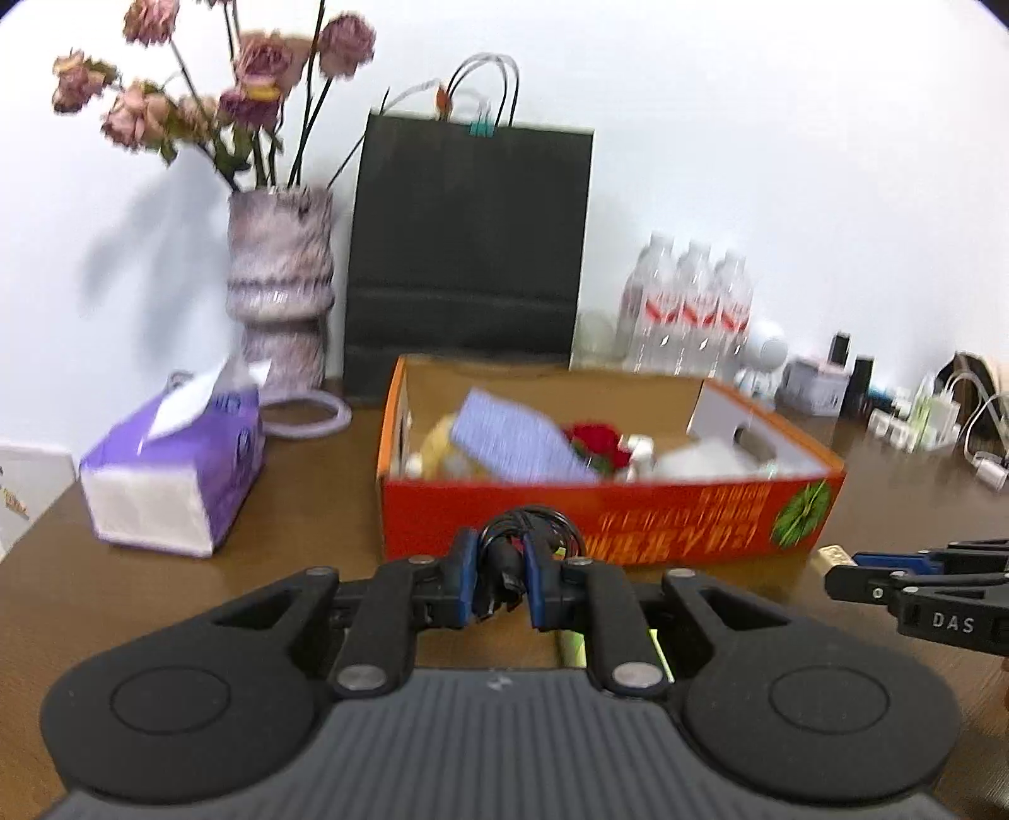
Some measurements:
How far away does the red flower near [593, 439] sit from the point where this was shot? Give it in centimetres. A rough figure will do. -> 35 centimetres
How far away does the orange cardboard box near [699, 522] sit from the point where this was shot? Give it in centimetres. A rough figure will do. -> 27 centimetres
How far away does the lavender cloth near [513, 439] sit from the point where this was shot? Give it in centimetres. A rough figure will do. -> 30 centimetres
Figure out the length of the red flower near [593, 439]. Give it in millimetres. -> 47 millimetres
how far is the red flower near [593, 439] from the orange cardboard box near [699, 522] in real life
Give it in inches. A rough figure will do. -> 4 inches
